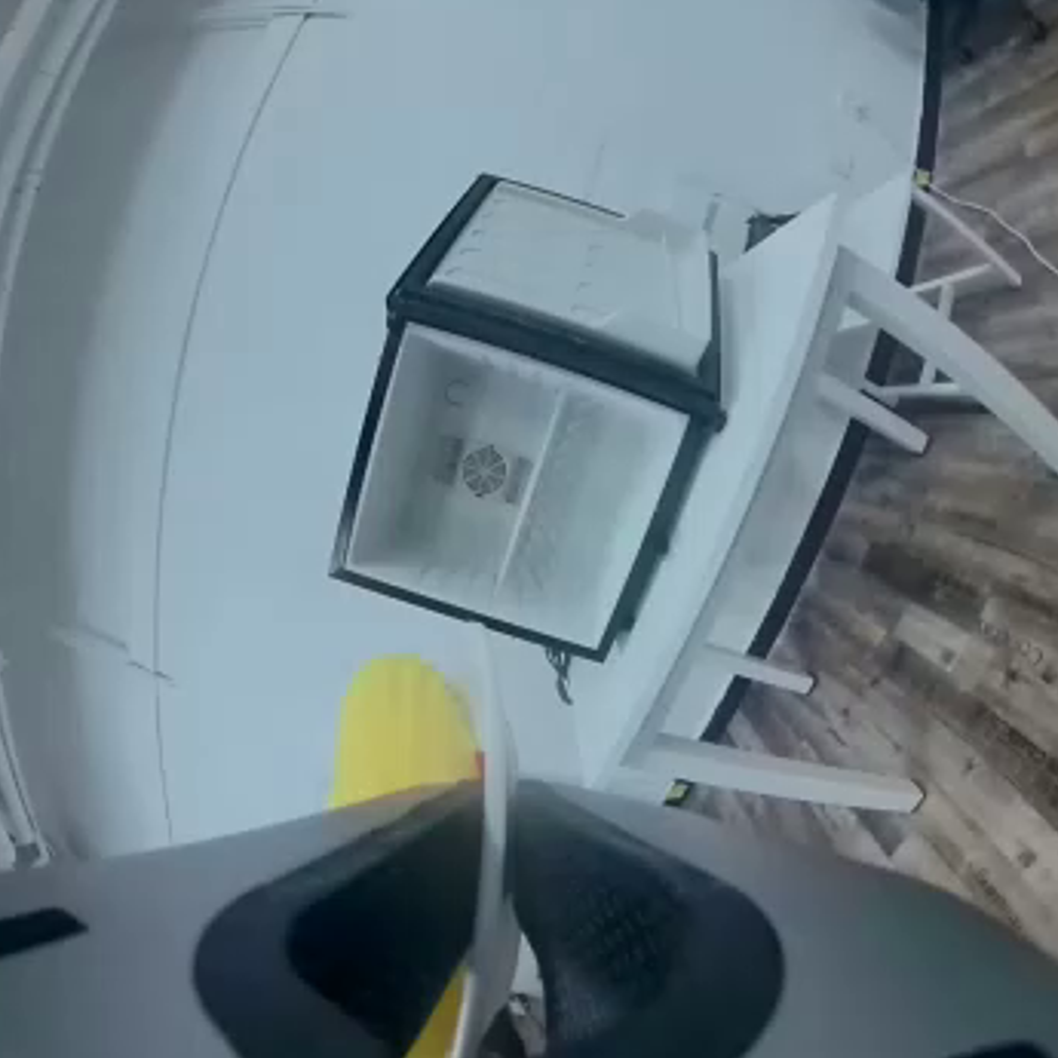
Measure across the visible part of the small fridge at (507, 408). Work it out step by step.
Physical size ≈ 46.3 cm
Endpoints: (377, 377), (696, 455)
Size in the image = √((696 − 377)² + (455 − 377)²) = 328 px
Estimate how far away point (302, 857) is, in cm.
6.4
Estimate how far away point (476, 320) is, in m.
0.556
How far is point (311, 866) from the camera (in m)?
0.062
